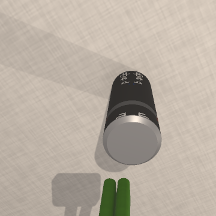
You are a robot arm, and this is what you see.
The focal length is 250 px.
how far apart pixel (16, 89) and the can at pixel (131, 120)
Roughly 20.6 cm in a straight line.
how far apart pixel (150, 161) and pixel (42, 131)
Roughly 17.1 cm in a straight line.
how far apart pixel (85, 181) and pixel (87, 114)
Roughly 12.5 cm in a straight line.
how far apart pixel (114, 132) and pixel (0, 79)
Roughly 20.8 cm in a straight line.
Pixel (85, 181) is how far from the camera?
About 41.9 cm from the camera.
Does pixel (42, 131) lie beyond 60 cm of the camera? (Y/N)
N
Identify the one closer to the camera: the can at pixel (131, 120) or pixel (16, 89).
Pretty sure it's the can at pixel (131, 120).
